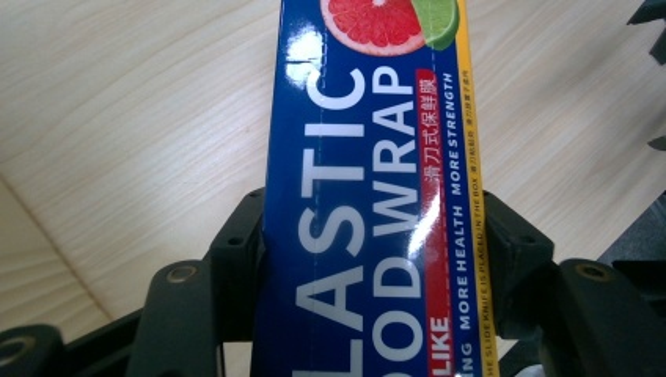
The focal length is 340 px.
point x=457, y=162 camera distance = 0.09 m
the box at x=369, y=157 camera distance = 0.09 m
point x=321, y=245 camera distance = 0.08 m
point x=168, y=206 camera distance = 0.25 m
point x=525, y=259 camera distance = 0.07 m
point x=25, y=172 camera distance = 0.22 m
